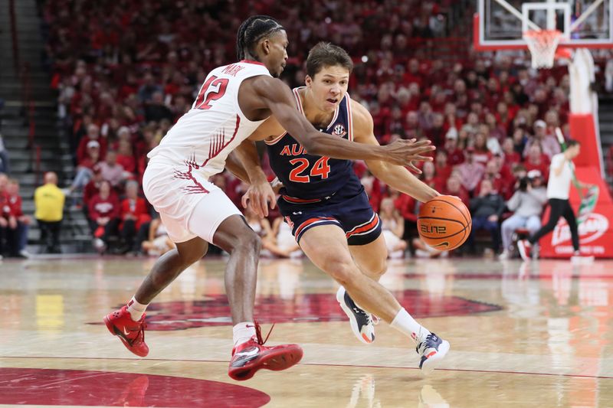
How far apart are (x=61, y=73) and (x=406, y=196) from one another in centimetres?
964

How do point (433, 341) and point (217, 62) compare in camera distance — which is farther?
point (217, 62)

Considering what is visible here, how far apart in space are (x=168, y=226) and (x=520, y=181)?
36.3 ft

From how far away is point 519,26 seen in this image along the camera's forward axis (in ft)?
47.7

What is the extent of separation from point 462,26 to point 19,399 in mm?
18717

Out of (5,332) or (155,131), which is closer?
(5,332)

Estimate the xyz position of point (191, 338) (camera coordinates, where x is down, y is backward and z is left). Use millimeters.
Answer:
(869, -6031, 738)

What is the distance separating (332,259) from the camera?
504 cm

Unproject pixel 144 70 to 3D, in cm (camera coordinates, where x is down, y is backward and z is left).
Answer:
(-299, -2103, 364)

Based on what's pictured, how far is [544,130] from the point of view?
16406mm

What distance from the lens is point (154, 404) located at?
13.0 ft

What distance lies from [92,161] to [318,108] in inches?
504

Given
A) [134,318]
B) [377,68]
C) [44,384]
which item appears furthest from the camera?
[377,68]

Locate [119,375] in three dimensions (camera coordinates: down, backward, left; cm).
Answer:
(86, -469, 94)

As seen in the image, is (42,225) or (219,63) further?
(219,63)

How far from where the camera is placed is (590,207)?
584 inches

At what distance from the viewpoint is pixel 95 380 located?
14.8ft

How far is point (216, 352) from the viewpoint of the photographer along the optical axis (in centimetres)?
544

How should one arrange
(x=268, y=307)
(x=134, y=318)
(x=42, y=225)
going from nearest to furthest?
(x=134, y=318), (x=268, y=307), (x=42, y=225)

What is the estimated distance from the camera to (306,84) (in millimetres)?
5449

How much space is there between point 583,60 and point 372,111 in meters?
4.63

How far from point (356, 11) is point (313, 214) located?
58.0 ft

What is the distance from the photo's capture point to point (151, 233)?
1605 cm
